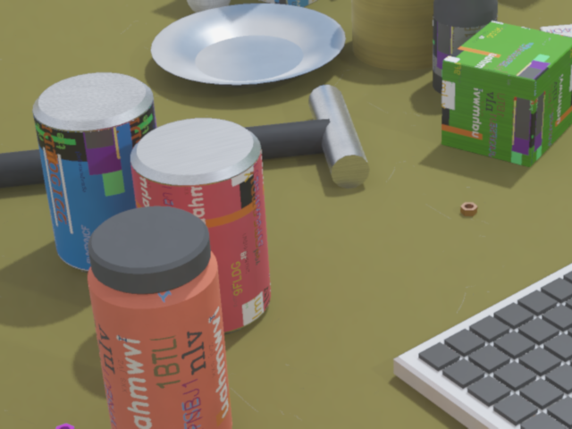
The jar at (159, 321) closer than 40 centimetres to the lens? no
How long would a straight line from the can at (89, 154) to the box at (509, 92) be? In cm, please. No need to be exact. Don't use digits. thirty centimetres
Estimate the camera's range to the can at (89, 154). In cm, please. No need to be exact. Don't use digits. seventy-five centimetres
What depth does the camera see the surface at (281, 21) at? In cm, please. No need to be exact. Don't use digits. one hundred ten centimetres
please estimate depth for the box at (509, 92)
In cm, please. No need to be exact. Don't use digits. eighty-seven centimetres
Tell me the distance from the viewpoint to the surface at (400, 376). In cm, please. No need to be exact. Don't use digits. seventy centimetres
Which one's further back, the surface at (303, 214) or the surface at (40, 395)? the surface at (303, 214)
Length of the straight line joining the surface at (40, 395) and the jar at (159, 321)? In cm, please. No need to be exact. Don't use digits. fifteen centimetres
